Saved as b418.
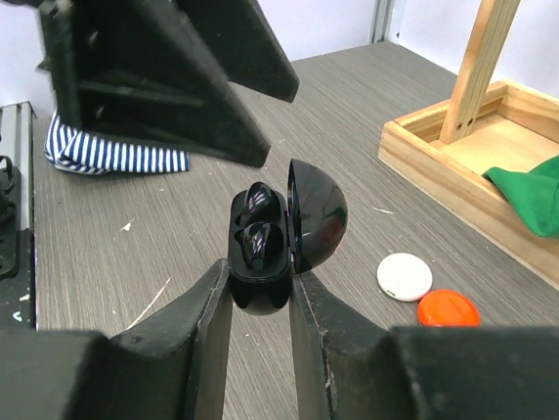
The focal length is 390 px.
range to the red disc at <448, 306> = 33 cm
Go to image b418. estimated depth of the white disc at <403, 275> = 36 cm
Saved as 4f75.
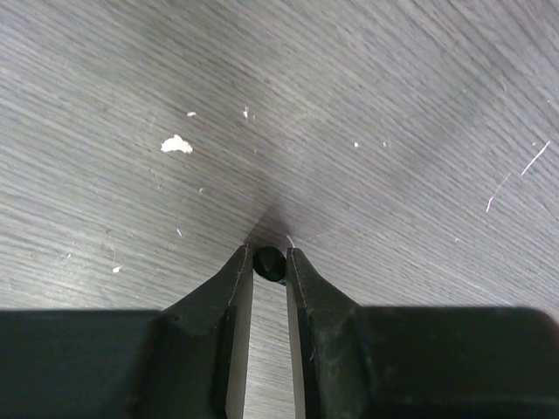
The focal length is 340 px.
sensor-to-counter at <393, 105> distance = 13 cm
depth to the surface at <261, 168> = 13 cm
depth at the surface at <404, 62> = 12 cm
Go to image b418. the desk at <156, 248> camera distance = 40 cm
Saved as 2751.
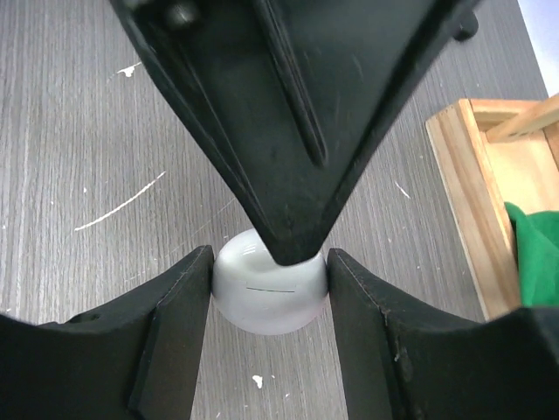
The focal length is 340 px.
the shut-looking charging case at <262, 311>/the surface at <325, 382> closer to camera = the shut-looking charging case at <262, 311>
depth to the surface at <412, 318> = 7 cm
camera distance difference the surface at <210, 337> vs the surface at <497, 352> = 22 cm
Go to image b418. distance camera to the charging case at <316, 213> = 11 cm
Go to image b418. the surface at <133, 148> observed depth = 50 cm
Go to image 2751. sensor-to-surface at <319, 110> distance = 8 cm
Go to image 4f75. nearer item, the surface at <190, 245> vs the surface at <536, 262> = the surface at <190, 245>
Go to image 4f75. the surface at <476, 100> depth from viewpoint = 13 cm
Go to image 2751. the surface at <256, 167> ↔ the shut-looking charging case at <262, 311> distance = 7 cm
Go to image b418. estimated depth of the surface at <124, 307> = 35 cm
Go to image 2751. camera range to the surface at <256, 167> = 9 cm
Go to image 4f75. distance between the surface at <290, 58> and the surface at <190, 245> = 8 cm
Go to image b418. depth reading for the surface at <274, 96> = 22 cm
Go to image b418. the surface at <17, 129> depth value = 59 cm
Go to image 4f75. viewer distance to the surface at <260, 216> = 14 cm
